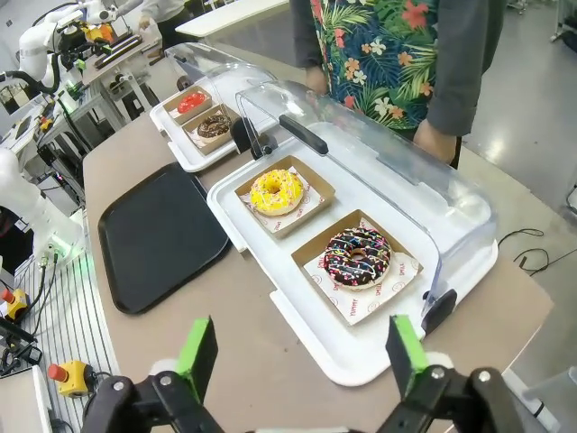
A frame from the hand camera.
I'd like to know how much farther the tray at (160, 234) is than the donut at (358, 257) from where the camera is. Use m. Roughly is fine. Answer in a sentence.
Relative to the donut at (358, 257), the tray at (160, 234) is further back by 0.19 m.
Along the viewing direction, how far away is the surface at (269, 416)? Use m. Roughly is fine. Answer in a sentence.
The range from the camera to the surface at (269, 416) is 0.37 m.
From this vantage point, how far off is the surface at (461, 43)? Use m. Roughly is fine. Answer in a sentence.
From the lens, the surface at (461, 43) is about 0.41 m away.
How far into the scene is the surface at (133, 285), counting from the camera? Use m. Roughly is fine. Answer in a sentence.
In camera coordinates, the surface at (133, 285) has a depth of 0.56 m.
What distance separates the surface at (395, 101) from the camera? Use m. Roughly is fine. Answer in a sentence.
The range from the camera to the surface at (395, 101) is 0.59 m.
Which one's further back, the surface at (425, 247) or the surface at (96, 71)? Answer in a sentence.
When the surface at (425, 247) and the surface at (96, 71) are compared by camera distance, the farther is the surface at (96, 71).
